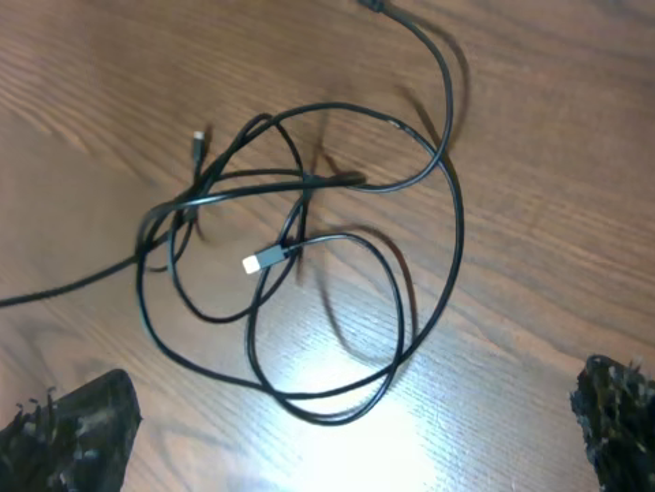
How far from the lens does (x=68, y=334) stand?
0.486 meters

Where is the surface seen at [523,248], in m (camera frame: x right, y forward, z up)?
(0.134, 0.298, -0.001)

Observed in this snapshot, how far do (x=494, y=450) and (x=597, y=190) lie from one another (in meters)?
0.191

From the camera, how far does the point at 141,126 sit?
0.436m

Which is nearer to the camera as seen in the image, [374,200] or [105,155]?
[374,200]

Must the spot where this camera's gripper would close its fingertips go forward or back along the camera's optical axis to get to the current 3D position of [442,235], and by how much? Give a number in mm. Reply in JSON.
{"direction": "forward", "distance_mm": 225}

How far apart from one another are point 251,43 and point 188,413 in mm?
341

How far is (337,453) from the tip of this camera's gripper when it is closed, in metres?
0.295

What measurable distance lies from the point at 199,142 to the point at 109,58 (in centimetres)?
15.0

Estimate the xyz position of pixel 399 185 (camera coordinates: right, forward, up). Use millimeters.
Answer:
(54, 331, 46)

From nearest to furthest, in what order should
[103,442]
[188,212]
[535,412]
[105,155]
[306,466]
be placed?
[103,442]
[535,412]
[306,466]
[188,212]
[105,155]

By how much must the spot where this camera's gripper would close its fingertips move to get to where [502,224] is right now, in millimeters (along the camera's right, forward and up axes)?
(119, 208, 49)

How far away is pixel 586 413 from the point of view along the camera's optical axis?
3.26 inches

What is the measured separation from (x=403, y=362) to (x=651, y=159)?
21.4 centimetres

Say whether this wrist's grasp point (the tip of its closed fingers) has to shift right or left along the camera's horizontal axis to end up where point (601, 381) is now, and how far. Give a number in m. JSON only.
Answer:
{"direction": "right", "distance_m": 0.048}

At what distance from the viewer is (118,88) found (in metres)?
0.448

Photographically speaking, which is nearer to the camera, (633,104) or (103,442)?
(103,442)

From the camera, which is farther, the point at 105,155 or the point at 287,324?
the point at 105,155

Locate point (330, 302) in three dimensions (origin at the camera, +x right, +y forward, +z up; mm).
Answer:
(3, 358, -45)

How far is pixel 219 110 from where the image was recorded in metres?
0.399

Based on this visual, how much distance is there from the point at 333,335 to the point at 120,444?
10.67 inches

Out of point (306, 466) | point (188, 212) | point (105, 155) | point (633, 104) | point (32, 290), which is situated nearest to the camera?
point (633, 104)

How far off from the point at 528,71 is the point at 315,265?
0.210 metres

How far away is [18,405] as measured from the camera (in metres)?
0.523

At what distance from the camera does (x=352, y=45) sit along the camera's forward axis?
0.346 metres

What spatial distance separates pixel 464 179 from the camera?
0.313m

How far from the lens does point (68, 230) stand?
48.1cm
